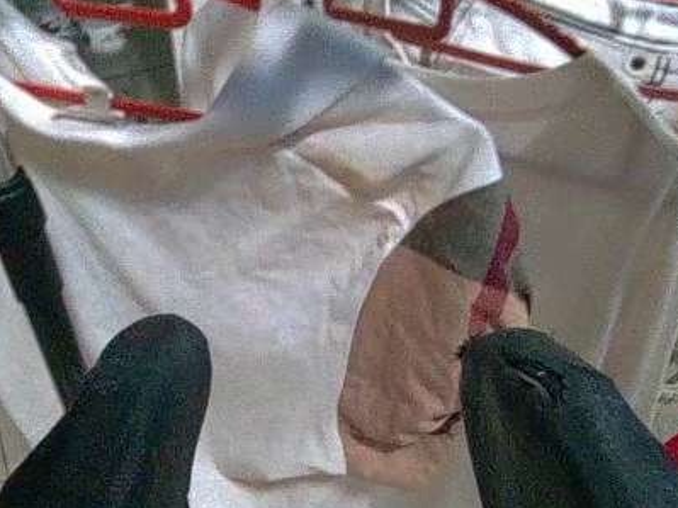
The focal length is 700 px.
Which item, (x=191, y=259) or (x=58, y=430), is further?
(x=191, y=259)

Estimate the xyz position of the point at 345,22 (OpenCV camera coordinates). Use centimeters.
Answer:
(0.3, -13.6, 41.9)

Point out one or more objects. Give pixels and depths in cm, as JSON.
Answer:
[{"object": "shirt", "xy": [286, 230], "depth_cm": 36.5}]

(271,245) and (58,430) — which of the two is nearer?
(58,430)

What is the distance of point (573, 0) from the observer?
468mm

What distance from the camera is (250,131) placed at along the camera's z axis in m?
0.33

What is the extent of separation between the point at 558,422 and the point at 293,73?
0.850ft

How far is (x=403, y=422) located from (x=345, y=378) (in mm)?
41

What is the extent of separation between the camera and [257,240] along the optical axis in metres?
0.37

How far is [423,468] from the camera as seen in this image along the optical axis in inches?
16.61

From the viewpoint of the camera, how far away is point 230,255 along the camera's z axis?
0.38 metres

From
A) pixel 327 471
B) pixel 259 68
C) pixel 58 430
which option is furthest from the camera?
pixel 327 471

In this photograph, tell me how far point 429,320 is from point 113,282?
0.609 ft

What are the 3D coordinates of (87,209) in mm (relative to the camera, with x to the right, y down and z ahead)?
(-137, -24, 370)

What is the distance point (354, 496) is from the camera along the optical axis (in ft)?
1.61

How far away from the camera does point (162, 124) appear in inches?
13.69

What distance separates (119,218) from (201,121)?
0.08m

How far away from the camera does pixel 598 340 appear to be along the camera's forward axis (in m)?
0.40
